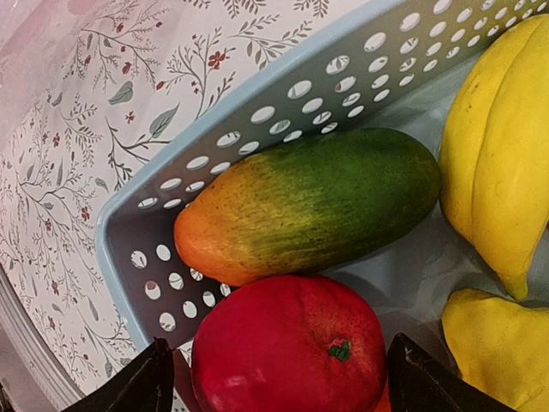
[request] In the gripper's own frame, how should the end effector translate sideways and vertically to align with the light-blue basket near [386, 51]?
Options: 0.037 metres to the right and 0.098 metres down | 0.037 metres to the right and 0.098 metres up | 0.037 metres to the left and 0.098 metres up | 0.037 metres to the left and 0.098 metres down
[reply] 0.037 metres to the right and 0.098 metres up
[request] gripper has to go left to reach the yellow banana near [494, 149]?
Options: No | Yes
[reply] No
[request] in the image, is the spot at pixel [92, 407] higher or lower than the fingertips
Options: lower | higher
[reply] lower
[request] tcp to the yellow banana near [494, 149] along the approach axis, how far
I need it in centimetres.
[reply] 1.5 centimetres
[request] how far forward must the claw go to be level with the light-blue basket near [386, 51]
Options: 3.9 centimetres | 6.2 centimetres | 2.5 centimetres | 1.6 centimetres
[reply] 3.9 centimetres
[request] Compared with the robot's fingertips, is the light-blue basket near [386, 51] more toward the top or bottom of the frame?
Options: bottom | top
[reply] top
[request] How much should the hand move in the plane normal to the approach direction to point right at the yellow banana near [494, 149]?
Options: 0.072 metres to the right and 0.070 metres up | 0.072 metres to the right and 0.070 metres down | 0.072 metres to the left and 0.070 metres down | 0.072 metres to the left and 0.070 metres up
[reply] 0.072 metres to the right and 0.070 metres up
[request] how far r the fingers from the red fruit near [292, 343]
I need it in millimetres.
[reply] 18 millimetres
